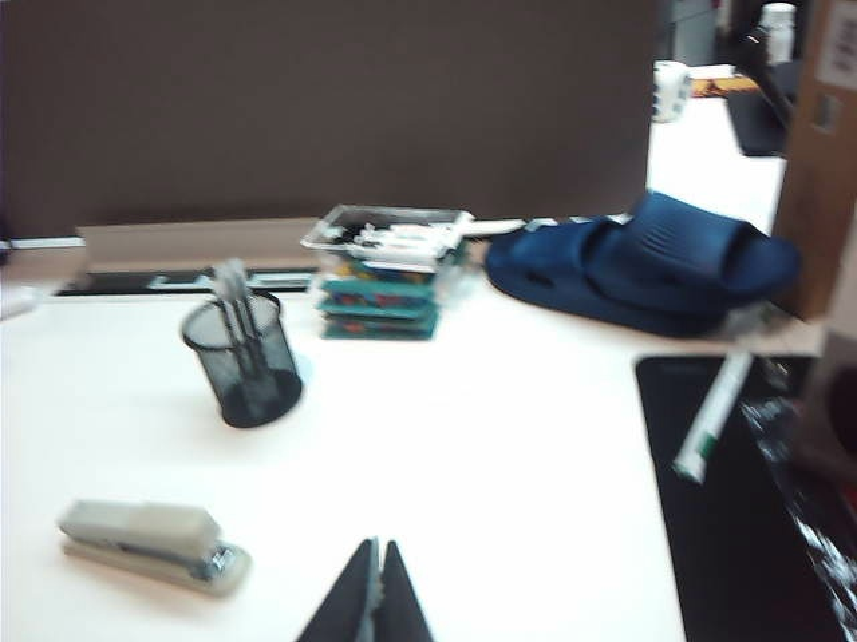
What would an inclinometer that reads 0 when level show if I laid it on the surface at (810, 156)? 90°.
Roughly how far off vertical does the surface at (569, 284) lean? 10°.
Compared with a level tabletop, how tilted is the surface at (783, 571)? 1°.
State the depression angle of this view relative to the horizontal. 35°.
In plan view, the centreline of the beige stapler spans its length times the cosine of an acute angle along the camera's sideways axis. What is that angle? 18°.
